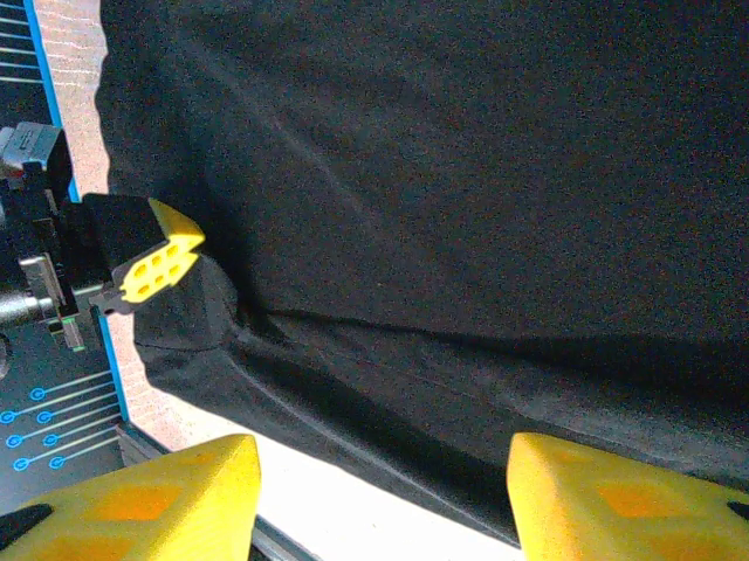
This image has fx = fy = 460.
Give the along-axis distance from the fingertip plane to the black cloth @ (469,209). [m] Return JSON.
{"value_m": 0.129}
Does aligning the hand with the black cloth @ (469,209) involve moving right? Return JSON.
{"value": true}
